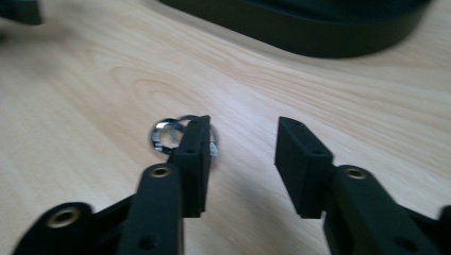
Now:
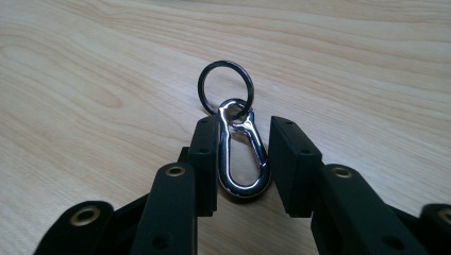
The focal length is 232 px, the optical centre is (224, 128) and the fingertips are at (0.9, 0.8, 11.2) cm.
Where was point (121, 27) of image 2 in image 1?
[257, 86]
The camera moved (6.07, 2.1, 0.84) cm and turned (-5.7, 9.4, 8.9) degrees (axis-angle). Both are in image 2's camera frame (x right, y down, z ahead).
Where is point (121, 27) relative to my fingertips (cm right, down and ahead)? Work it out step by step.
Match in image 1: (257, 86)
Lens distortion: small
With the camera's turn undone = (257, 86) rotated by (5.7, -9.4, -8.9) degrees = (210, 60)
Shift in x = 210 - 121 = 89 px
Pixels from centre = 210 - 224 = -14 px
Depth = (focal length × move right - pixels from centre × move ahead) / shift = (232 × 6.07 - (-14) × 0.84) / 89 = (1408.24 - (-11.76)) / 89 = 1420 / 89 = 16.0 cm
Right of the camera ≈ -7.2 cm
Down from the camera ≈ -7.1 cm
From the fingertips = (right, down, depth) - fingertips = (-7.2, -7.1, 16.0) - (0.9, 0.8, 11.2) = (-8.1, -7.9, 4.8) cm
If I closed now, would that point be between the fingertips? no
